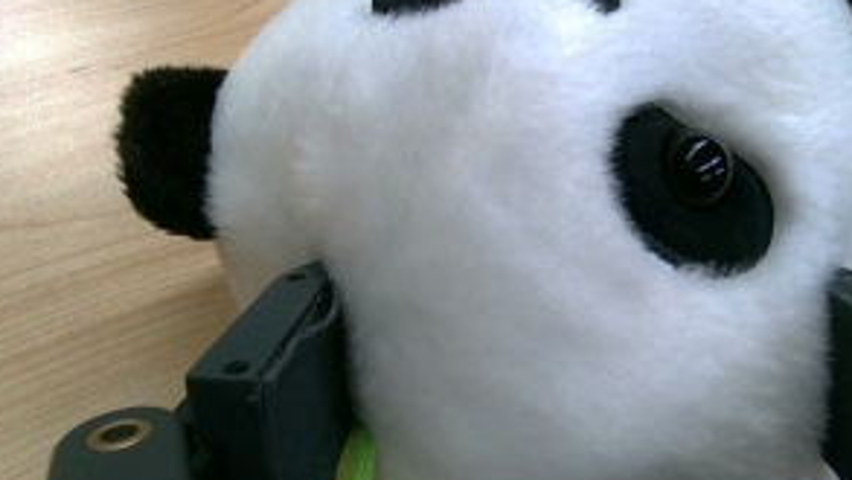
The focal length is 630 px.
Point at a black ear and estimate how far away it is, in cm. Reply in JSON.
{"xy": [161, 135], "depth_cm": 10.9}
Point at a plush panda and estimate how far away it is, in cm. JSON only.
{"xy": [583, 141], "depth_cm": 7.7}
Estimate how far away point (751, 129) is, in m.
0.081
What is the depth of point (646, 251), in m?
0.077
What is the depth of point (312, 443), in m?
0.079
